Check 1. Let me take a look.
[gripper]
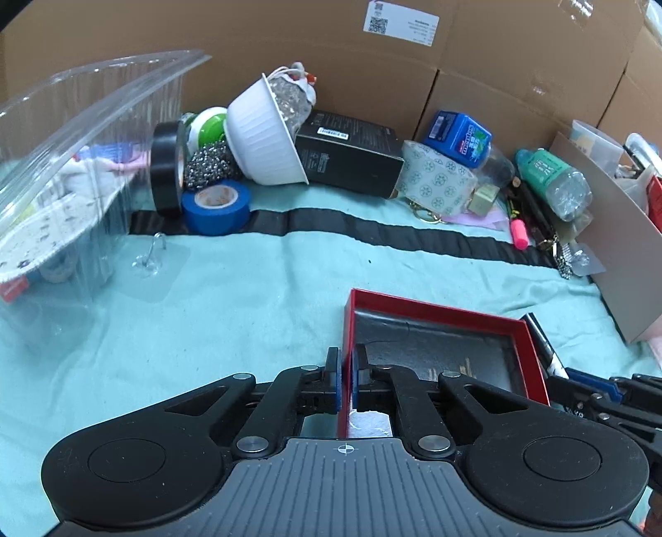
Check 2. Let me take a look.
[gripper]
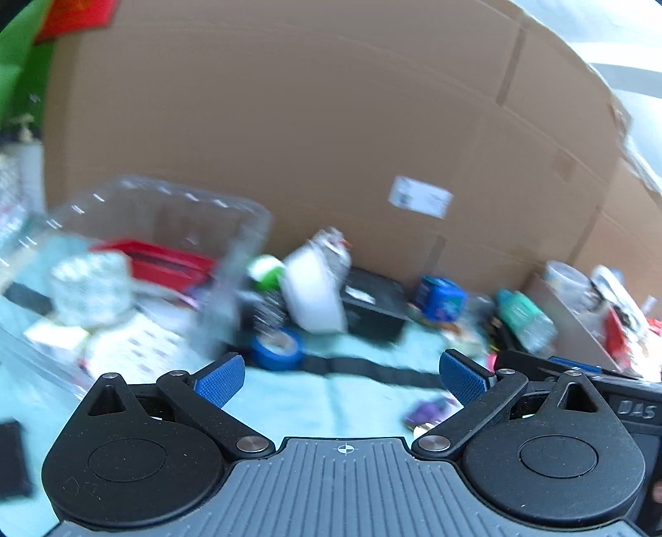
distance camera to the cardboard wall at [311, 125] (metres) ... 0.347
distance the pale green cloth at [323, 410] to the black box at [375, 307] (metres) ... 0.144
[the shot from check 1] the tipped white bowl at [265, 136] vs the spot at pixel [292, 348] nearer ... spot at pixel [292, 348]
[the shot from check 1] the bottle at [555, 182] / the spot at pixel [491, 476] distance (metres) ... 0.358
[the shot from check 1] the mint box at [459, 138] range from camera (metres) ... 0.307
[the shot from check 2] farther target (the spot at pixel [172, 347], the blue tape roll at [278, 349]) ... blue tape roll at [278, 349]
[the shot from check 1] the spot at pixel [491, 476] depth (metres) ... 0.046
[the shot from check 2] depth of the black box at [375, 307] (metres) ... 0.379
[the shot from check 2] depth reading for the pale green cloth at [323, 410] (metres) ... 0.287
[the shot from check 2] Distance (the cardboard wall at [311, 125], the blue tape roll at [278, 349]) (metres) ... 0.269
